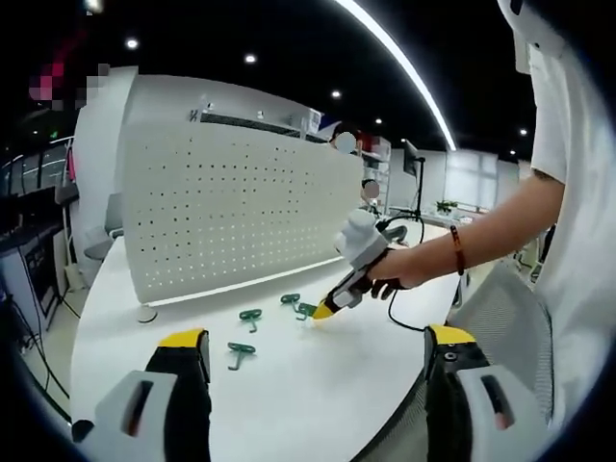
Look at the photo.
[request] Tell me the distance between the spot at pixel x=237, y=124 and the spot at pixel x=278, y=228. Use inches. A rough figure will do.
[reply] 97
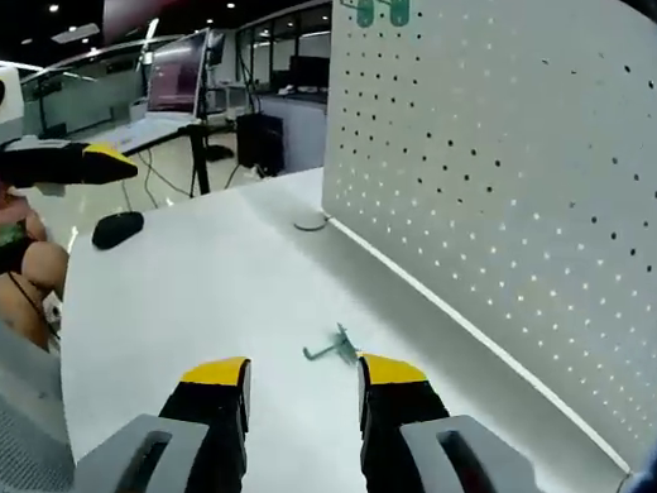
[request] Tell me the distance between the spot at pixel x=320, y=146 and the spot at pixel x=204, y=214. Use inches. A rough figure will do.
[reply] 74
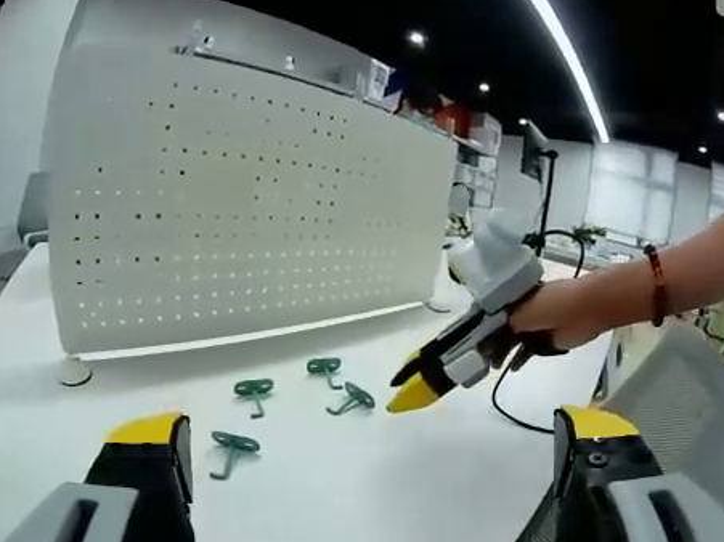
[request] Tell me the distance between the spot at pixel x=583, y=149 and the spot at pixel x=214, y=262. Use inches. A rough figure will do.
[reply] 246
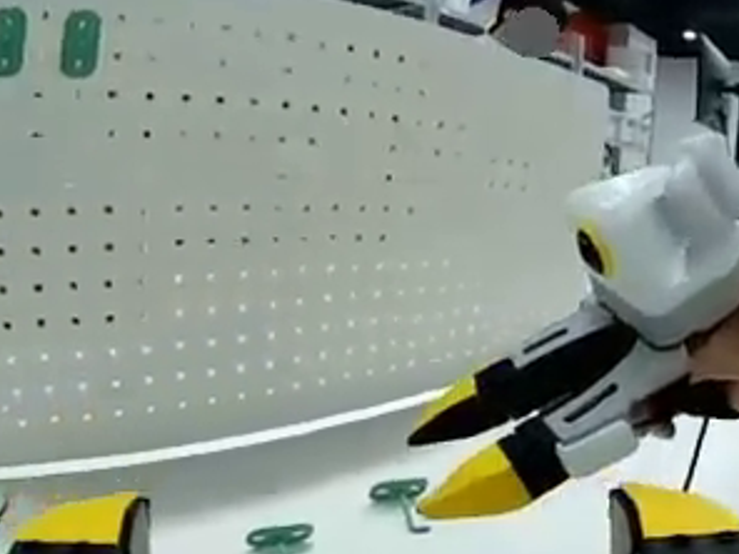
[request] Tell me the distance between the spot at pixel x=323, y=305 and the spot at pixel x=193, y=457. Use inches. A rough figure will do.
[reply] 7
